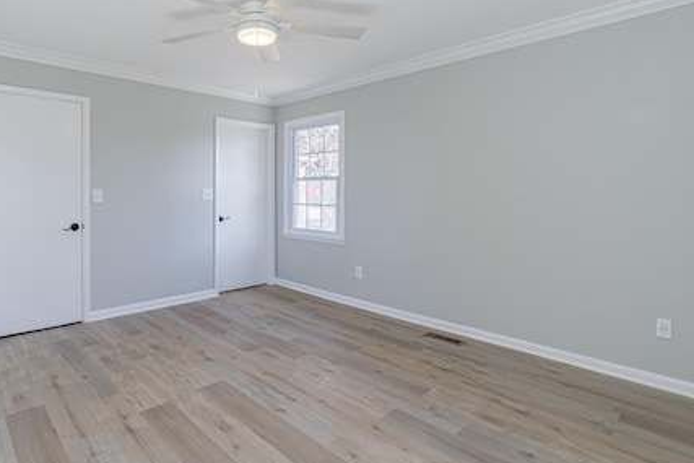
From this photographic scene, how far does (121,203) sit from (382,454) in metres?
3.39

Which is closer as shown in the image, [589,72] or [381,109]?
[589,72]

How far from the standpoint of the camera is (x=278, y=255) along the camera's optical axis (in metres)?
5.56

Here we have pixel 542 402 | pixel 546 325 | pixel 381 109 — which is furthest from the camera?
pixel 381 109

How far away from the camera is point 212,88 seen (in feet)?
15.2

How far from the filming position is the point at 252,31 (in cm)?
235

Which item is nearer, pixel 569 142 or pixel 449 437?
pixel 449 437

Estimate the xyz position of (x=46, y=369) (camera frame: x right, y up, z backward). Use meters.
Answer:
(-2.17, -0.98, -2.88)

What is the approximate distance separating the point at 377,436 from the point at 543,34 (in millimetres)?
3013

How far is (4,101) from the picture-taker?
3.24m

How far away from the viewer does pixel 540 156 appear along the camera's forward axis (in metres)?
3.34

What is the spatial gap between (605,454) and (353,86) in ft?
12.0

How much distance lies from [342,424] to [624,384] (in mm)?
1955

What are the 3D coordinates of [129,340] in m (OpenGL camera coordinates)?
(-1.88, -0.92, -3.49)

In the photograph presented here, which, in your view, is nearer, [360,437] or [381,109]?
[360,437]

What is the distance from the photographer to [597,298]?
10.5 feet

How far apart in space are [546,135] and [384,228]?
171 cm

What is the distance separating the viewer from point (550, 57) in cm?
323

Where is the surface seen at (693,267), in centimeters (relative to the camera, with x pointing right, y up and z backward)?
(211, -20, -285)

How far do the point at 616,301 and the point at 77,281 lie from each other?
447cm

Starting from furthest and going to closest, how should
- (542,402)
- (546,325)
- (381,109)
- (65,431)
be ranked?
(381,109) > (546,325) > (542,402) > (65,431)

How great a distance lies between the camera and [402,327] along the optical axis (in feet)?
13.4

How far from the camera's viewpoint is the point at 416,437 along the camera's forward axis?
91.6 inches
